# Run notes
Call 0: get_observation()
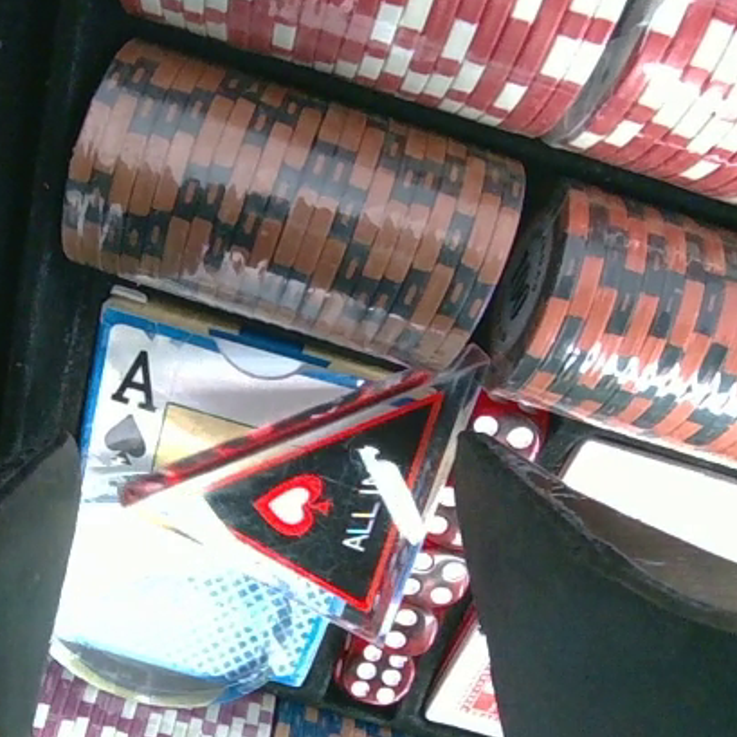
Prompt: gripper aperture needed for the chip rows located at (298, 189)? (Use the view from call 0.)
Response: 1.4 in.

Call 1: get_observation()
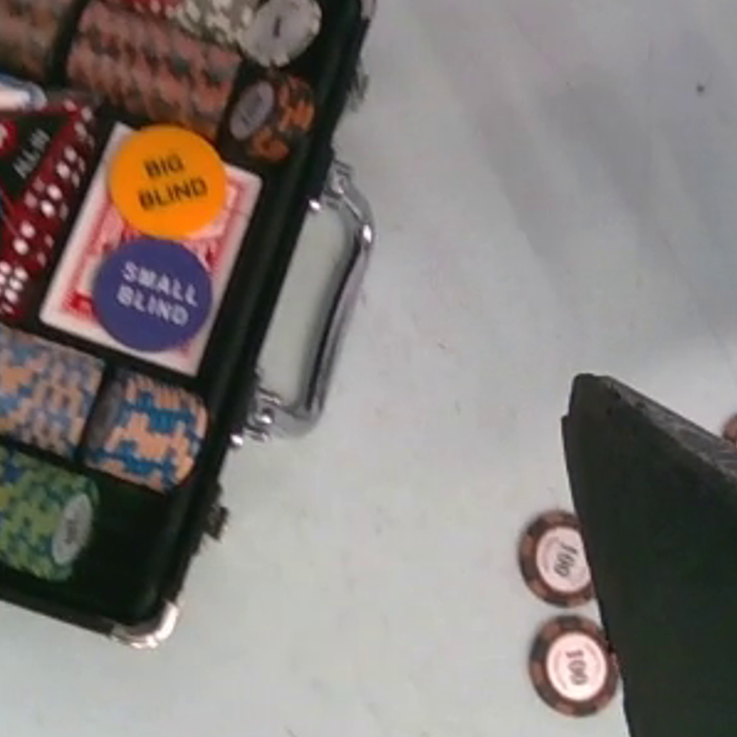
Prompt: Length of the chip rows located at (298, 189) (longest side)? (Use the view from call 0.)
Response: 2.6 in.

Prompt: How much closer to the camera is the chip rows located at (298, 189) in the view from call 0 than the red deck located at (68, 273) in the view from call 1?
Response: 12.1 in.

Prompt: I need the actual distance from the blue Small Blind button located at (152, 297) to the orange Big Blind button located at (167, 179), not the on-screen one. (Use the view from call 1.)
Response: 2.0 in.

